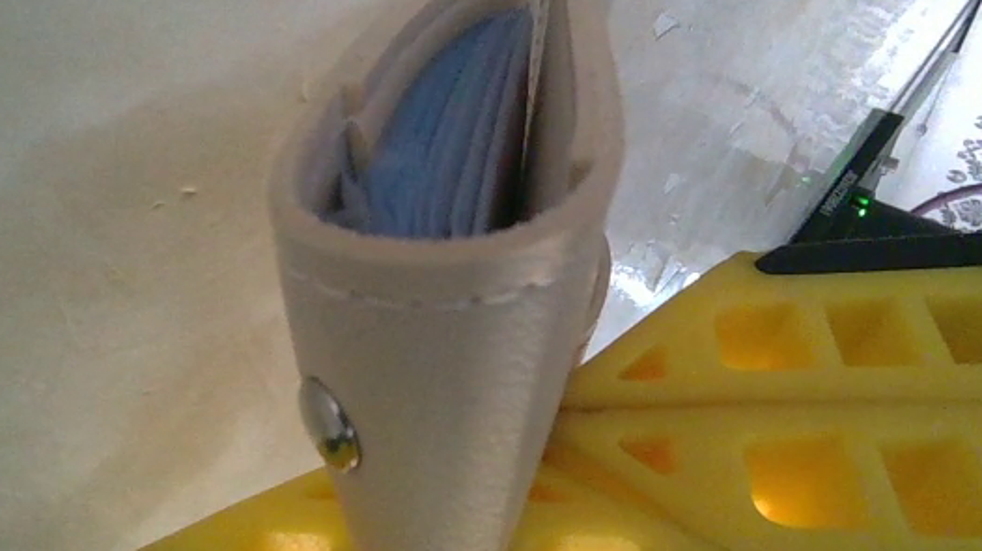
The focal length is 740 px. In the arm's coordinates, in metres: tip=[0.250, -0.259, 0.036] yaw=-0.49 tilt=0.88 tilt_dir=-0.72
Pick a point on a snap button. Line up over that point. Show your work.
Snap button: at (331, 428)
Spot straight below the gripper: (308, 402)
Error right in the image ≈ -0.022 m, ignoring height (the point only appears right of the landing spot because of the viewpoint)
Error up in the image ≈ 0.041 m, ignoring height (the point only appears below the landing spot because of the viewpoint)
Image right, in the arm's axes = (cos(yaw), sin(yaw)) = (cos(-0.49), sin(-0.49)) = (0.882, -0.471)
Image up, in the arm's axes = (-sin(yaw), cos(yaw)) = (0.471, 0.882)
Move = error right × image right + error up × image up = -0.022 × (0.882, -0.471) + 0.041 × (0.471, 0.882) = (0.000, 0.047) m
Target = tip + move = (0.250, -0.259) + (0.000, 0.047) = (0.250, -0.212) m
Length of the move = √(0.000² + 0.047²) = 0.047 m
Lined up already (within 0.02 m)? 0.047 ≥ 0.02, so no
